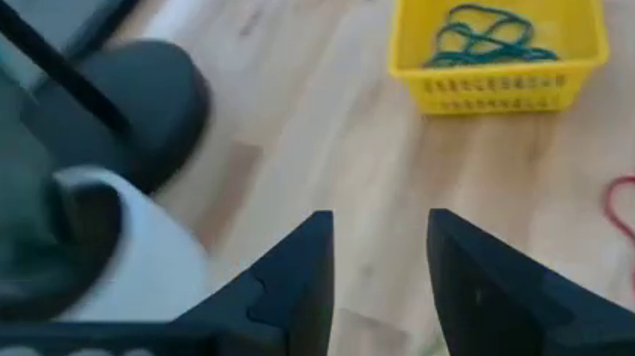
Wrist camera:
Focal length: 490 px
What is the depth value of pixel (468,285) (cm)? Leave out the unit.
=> 8.2
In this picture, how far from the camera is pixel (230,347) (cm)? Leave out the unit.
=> 3.7
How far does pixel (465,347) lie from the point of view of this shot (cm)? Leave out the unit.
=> 8.5
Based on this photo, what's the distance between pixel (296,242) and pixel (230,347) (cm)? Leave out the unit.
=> 5.1
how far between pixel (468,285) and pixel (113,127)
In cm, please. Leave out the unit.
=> 33.2
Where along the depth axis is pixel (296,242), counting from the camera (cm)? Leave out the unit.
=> 8.8
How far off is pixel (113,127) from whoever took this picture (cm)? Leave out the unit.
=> 36.1
